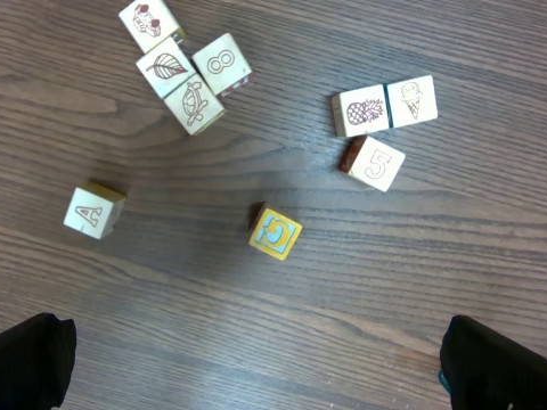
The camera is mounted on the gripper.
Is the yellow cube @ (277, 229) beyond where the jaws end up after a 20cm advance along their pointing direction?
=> no
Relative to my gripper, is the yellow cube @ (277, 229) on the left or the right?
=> right
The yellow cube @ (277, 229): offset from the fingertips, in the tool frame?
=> right by 2.4cm, down by 5.9cm, forward by 16.0cm
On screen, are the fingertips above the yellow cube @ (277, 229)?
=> no
